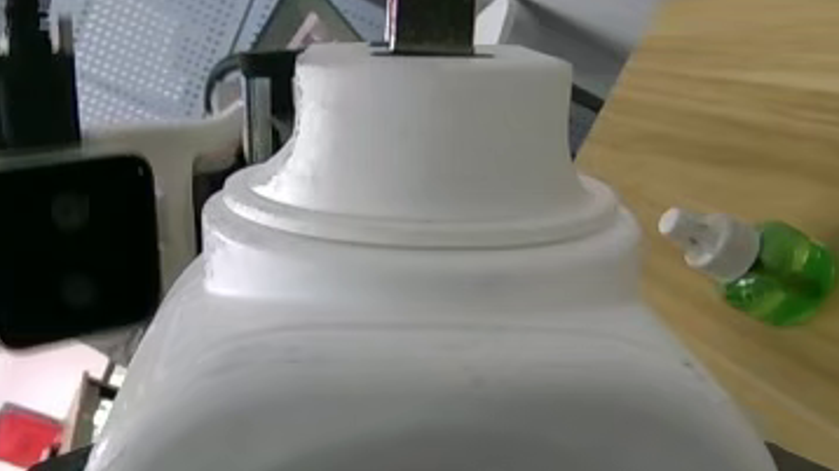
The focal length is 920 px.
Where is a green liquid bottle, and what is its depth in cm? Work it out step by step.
Location: (774, 275)
Edges: (725, 298), (762, 222)
Size in the image = √((762 - 725)² + (298 - 222)²) = 85 px
Real size ≈ 3.7 cm
Distance = focal length · real size / size in the image = 920 · 3.7 / 85 = 40.0 cm
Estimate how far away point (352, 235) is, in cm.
7.0
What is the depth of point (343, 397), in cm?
6.5
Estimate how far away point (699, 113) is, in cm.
56.7
